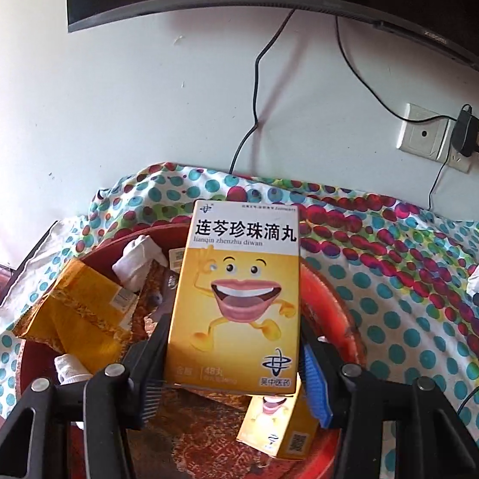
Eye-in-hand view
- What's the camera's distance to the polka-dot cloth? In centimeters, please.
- around 33.2 cm
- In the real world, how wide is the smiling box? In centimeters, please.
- around 4.9 cm
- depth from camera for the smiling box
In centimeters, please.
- around 9.5 cm
